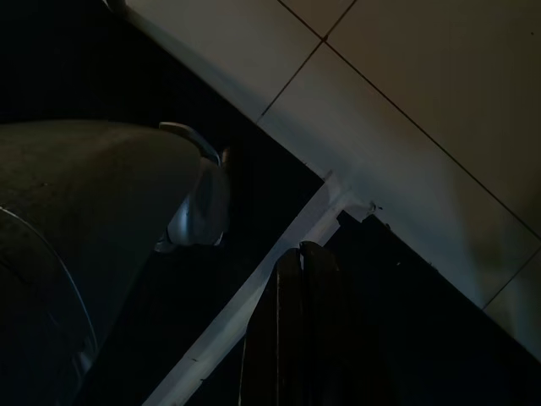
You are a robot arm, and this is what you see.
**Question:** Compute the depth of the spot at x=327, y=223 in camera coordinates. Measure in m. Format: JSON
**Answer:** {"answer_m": 0.627}

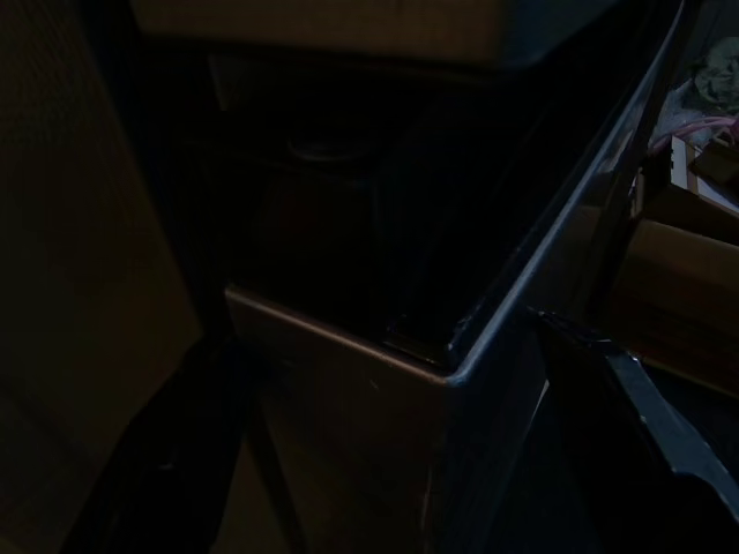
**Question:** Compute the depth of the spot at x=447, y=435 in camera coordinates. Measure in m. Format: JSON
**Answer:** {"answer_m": 0.080}

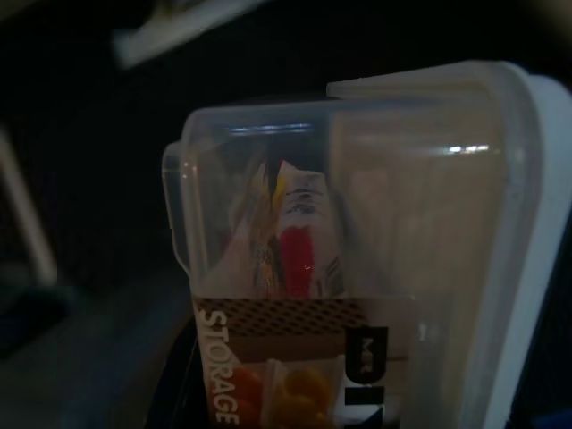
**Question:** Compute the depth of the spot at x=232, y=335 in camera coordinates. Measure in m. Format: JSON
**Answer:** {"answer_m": 0.076}

